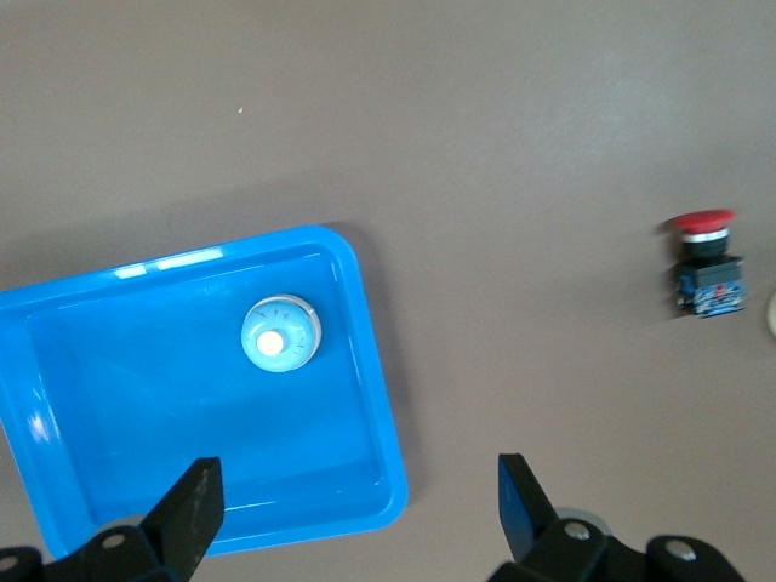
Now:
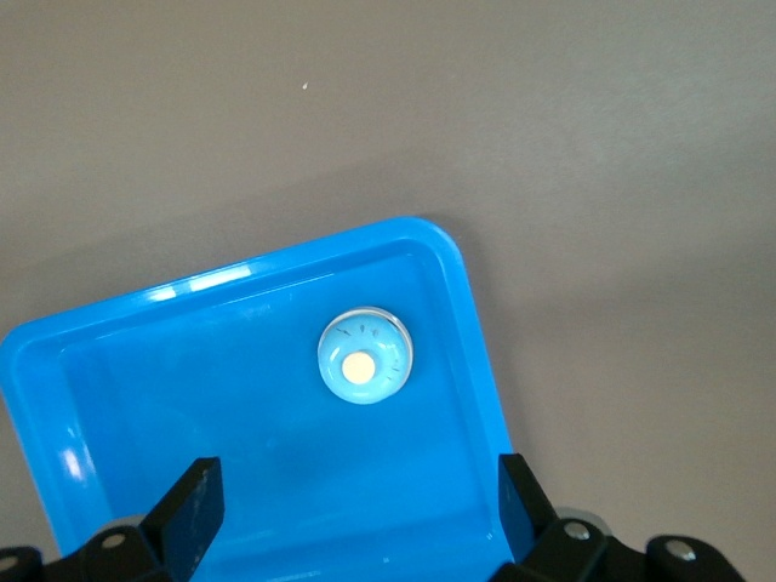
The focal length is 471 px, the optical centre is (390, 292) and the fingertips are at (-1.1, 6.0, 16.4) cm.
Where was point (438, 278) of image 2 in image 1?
[339, 277]
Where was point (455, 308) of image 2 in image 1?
[349, 300]
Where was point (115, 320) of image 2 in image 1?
[75, 295]
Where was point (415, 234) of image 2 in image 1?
[321, 240]
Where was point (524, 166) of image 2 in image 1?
[415, 189]
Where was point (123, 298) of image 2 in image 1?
[82, 277]
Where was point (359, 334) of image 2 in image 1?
[272, 317]
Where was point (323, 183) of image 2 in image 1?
[253, 191]
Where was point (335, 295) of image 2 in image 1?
[260, 283]
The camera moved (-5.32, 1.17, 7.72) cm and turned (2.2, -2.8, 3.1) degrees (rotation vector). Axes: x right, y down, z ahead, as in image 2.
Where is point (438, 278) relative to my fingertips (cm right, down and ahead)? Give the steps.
In image 1: (339, 277)
Lens distortion: small
With the camera's turn undone = (339, 277) rotated by (-2.2, 2.8, -3.1) degrees = (362, 297)
Parallax in x = 362 - 438 = -76 px
Pixels from centre = 362 - 390 = -28 px
Depth = (focal length * move right - pixels from centre * move ahead) / parallax = (471 * (-5.32) - (-28) * 7.72) / (-76) = (-2505.72 - (-216.16)) / (-76) = -2289.56 / (-76) = 30.1 cm
Right of the camera = (x - centre x) * depth / focal length = (438 - 390) * 30.1 / 471 = 3.1 cm
Down from the camera = (y - centre y) * depth / focal length = (278 - 292) * 30.1 / 471 = -0.9 cm
From the fingertips = (right, down, depth) - fingertips = (3.1, -0.9, 30.1) - (-1.1, 6.0, 16.4) = (4.2, -6.9, 13.7) cm
Between the fingers? no
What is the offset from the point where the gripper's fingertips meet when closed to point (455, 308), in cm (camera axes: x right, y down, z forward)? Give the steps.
In image 1: (349, 300)
Lens distortion: small
With the camera's turn undone = (349, 300) rotated by (-2.2, 2.8, -3.1) degrees = (373, 320)
Parallax in x = 373 - 455 = -82 px
Pixels from centre = 373 - 390 = -17 px
Depth = (focal length * move right - pixels from centre * move ahead) / parallax = (471 * (-5.32) - (-17) * 7.72) / (-82) = (-2505.72 - (-131.24)) / (-82) = -2374.48 / (-82) = 29.0 cm
Right of the camera = (x - centre x) * depth / focal length = (455 - 390) * 29.0 / 471 = 4.0 cm
Down from the camera = (y - centre y) * depth / focal length = (308 - 292) * 29.0 / 471 = 1.0 cm
From the fingertips = (right, down, depth) - fingertips = (4.0, 1.0, 29.0) - (-1.1, 6.0, 16.4) = (5.1, -5.0, 12.6) cm
Between the fingers? no
